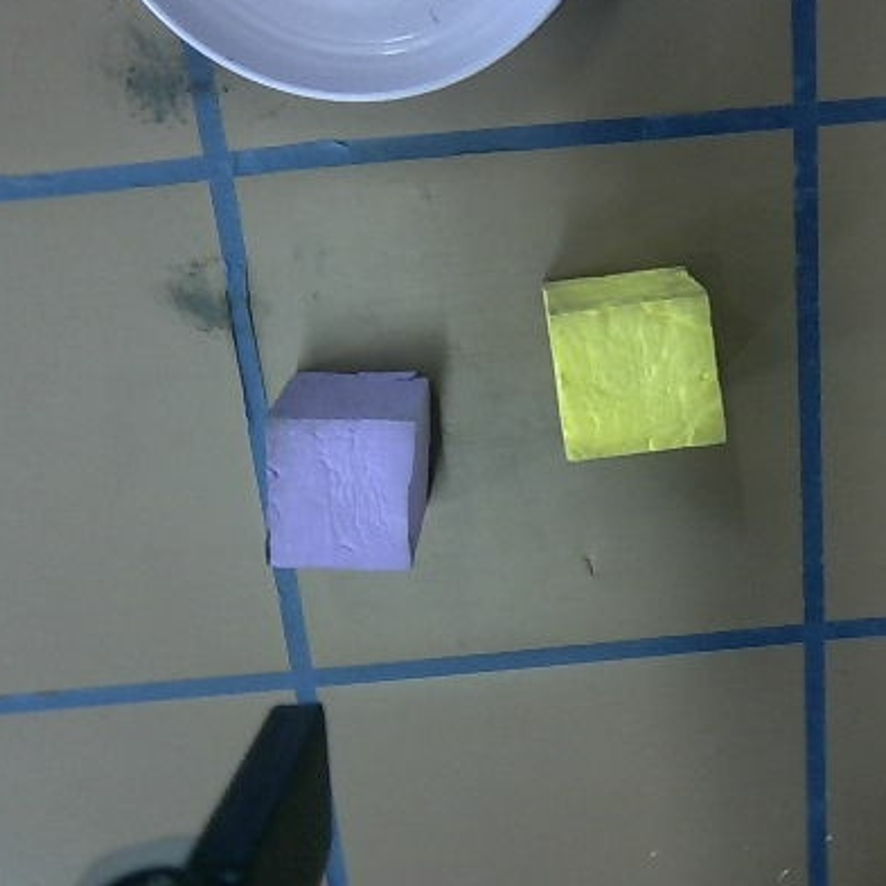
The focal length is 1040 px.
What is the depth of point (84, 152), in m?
0.42
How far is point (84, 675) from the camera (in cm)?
48.2
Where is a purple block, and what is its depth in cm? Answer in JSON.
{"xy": [348, 433], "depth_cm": 39.5}
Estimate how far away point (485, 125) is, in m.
0.42
